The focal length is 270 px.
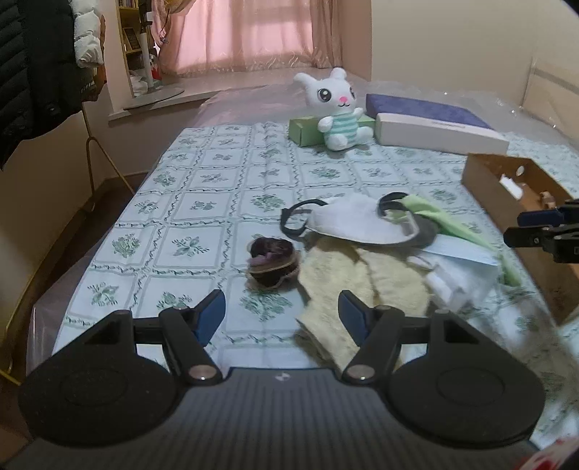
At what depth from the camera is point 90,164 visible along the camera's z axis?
3.934 ft

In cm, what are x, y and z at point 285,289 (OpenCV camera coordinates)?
(0.3, 6.3, 28.0)

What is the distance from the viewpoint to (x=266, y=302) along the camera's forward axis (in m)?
0.267

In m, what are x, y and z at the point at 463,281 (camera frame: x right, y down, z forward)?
(0.170, 0.049, 0.209)

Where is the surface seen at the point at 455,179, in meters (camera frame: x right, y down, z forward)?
(0.335, -0.098, 0.443)

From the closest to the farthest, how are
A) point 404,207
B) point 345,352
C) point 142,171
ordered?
point 345,352 → point 404,207 → point 142,171

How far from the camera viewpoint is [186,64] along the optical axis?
1.714 metres

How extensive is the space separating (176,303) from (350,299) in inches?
8.42

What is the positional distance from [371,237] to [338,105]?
340mm

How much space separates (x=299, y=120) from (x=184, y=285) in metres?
0.432

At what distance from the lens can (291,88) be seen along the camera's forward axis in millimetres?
1024

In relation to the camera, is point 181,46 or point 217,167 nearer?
point 217,167

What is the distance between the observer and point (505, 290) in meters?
0.246

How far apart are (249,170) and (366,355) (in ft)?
1.475

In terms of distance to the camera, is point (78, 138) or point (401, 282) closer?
point (401, 282)

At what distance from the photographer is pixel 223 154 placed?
0.539 m

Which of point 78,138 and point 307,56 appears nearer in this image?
point 78,138

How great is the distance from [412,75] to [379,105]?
2.901 feet

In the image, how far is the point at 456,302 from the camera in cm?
21.0

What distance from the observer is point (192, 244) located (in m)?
0.335

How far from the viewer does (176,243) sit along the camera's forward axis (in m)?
0.336

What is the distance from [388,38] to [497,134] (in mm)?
918

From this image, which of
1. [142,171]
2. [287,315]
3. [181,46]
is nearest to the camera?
[287,315]
